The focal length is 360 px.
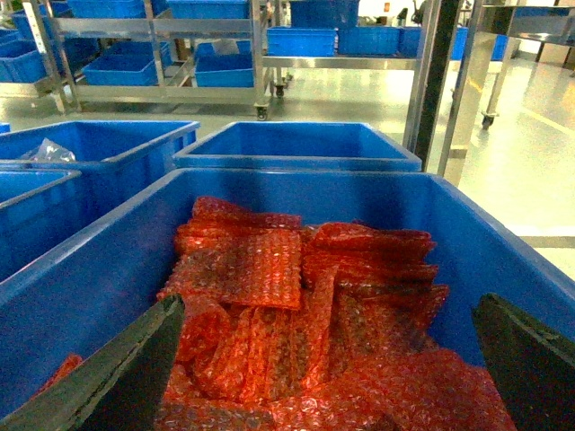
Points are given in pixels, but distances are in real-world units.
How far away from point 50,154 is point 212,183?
453 mm

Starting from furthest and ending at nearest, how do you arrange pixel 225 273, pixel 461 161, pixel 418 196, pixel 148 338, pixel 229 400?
1. pixel 461 161
2. pixel 418 196
3. pixel 225 273
4. pixel 229 400
5. pixel 148 338

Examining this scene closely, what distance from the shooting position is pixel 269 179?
483 millimetres

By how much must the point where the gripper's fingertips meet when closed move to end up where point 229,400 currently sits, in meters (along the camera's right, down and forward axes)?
(-0.053, 0.100, 0.147)

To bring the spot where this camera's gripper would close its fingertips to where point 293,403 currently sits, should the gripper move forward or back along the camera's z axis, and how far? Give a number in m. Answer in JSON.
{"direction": "forward", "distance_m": 0.126}

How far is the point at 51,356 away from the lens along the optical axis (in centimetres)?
23.4

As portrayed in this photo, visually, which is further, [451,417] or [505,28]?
[505,28]

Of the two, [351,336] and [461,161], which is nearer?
[351,336]

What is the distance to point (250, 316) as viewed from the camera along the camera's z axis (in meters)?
0.32

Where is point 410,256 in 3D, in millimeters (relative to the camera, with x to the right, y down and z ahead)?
(131, 37, 406)

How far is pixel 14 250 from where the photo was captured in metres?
0.38

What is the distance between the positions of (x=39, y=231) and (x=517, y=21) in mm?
782

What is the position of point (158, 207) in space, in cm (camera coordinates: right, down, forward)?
(-14.9, -1.7, 39.8)

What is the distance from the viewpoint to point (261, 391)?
252 millimetres

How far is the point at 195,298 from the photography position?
0.32 meters

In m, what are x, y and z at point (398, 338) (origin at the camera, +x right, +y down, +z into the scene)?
(0.101, 0.111, 0.345)

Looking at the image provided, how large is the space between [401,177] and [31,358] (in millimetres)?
420

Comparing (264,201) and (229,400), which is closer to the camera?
(229,400)

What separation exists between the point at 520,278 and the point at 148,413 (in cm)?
25.7

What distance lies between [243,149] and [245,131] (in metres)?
0.05

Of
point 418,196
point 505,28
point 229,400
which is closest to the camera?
point 229,400

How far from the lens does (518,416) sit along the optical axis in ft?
0.28

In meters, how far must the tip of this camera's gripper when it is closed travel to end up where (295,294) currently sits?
0.24

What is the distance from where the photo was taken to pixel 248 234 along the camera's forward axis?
1.423ft

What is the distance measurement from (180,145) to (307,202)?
0.45 m

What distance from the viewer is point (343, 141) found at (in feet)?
3.05

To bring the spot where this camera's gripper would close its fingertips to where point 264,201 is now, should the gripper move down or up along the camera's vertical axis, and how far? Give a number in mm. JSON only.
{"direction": "up", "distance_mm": 53}
